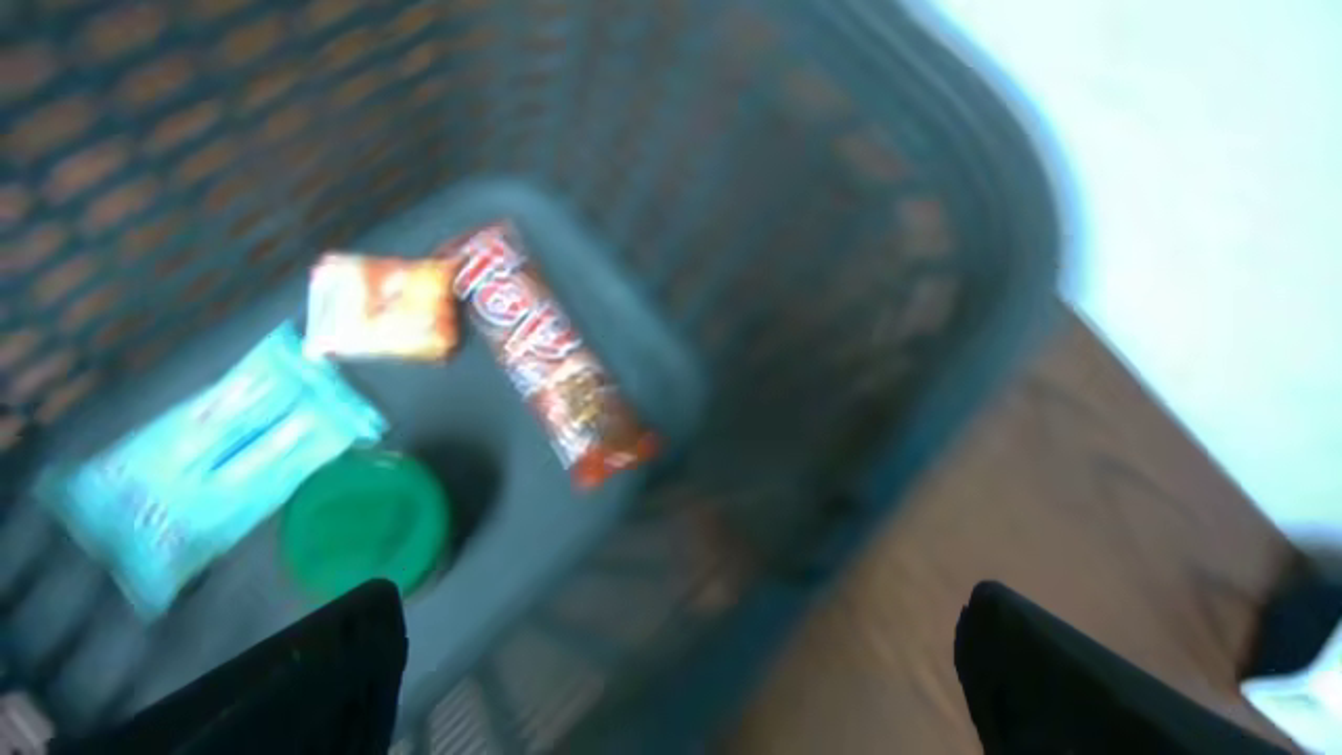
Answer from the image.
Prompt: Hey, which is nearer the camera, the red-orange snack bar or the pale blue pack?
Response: The pale blue pack.

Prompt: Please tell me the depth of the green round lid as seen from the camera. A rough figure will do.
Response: 291 mm.

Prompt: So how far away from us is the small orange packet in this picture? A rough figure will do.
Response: 378 mm.

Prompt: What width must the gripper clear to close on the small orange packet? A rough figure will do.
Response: 78 mm.

